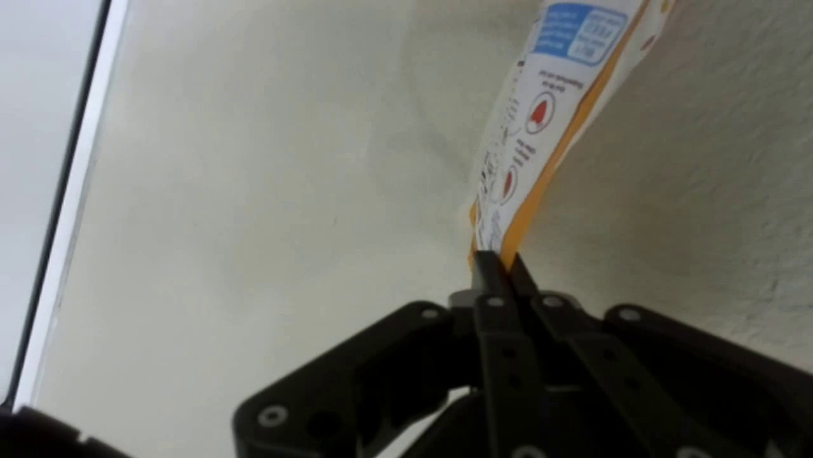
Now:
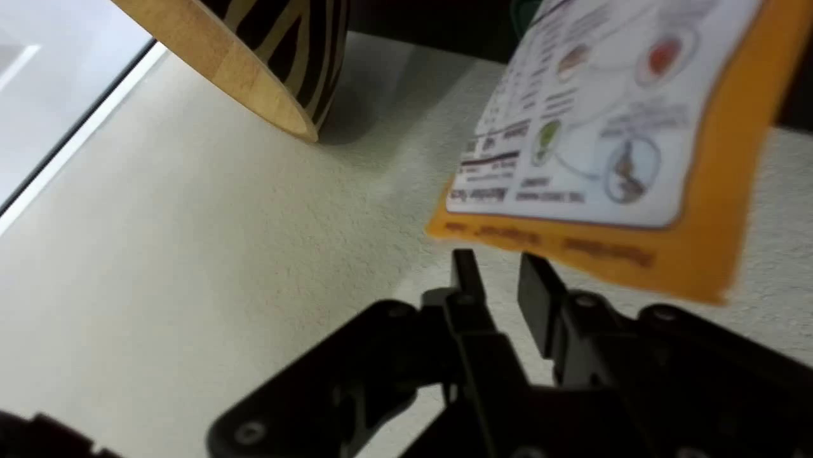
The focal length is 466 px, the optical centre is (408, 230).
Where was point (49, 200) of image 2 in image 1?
[126, 85]
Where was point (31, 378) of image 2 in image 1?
[225, 249]
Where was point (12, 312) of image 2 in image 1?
[157, 205]
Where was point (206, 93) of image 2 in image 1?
out of view
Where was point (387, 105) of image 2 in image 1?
out of view
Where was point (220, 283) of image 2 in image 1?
[438, 27]
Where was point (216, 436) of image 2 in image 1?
on the gripper
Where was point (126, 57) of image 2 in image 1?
out of view
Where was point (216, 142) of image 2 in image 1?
out of view
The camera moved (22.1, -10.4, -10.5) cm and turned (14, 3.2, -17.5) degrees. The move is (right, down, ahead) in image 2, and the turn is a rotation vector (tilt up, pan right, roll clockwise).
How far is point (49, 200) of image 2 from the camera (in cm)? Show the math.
Match in image 1: (126, 85)
Lens distortion: small
Corrected for the turn = (126, 85) rotated by (-14, -3.2, 17.5) degrees = (148, 121)
Parallax in x = 148 - 49 = 99 px
Pixels from centre = 148 - 408 = -260 px
Depth = (focal length * move right - pixels from centre * move ahead) / parallax = (466 * 22.1 - (-260) * (-10.5)) / 99 = (10298.6 - 2730) / 99 = 7568.6 / 99 = 76.5 cm
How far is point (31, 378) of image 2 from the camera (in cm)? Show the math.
Match in image 1: (225, 249)
Lens distortion: small
Corrected for the turn = (225, 249) rotated by (-14, -3.2, 17.5) degrees = (174, 302)
Parallax in x = 174 - 31 = 143 px
Pixels from centre = 174 - 408 = -234 px
Depth = (focal length * move right - pixels from centre * move ahead) / parallax = (466 * 22.1 - (-234) * (-10.5)) / 143 = (10298.6 - 2457) / 143 = 7841.6 / 143 = 54.8 cm
